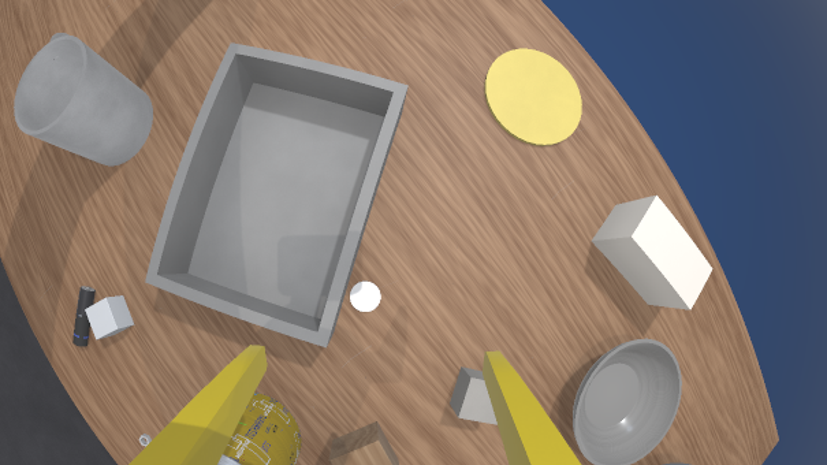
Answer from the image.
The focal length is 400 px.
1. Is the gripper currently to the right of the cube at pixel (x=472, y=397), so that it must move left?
No
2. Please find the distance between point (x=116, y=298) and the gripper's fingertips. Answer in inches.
About 10.4 in from point (x=116, y=298).
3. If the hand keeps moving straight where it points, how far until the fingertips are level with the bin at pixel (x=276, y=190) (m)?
About 0.186 m along the axis.
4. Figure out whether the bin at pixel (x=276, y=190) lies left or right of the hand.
The bin at pixel (x=276, y=190)? left.
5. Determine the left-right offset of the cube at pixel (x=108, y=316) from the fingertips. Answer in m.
Probably 0.213 m to the left.
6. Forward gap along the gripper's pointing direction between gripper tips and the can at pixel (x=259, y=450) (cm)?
6.5 cm forward.
